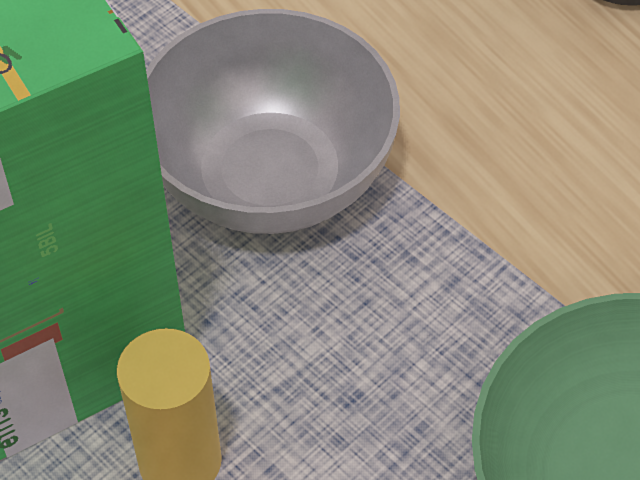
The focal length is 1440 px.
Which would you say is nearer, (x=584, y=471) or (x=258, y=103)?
(x=584, y=471)

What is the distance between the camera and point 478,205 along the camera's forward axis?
67.9 cm

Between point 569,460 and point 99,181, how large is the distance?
0.762 feet

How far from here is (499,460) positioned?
0.58 m

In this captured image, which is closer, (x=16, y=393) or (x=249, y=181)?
(x=16, y=393)

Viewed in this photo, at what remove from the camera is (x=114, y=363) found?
59.1cm

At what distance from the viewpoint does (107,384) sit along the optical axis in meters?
0.60

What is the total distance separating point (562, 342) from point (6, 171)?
255 millimetres

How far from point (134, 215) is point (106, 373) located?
9.7cm

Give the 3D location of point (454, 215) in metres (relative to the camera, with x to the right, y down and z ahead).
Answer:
(0.063, -0.011, 0.676)

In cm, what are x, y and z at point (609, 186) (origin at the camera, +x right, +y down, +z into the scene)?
(13.7, -2.5, 68.5)

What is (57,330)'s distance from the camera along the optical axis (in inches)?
21.72

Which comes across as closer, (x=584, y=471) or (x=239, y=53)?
(x=584, y=471)

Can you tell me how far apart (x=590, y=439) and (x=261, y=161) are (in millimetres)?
204

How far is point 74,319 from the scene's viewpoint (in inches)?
21.75

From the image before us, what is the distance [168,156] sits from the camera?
0.67 meters

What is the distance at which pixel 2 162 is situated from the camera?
1.526ft
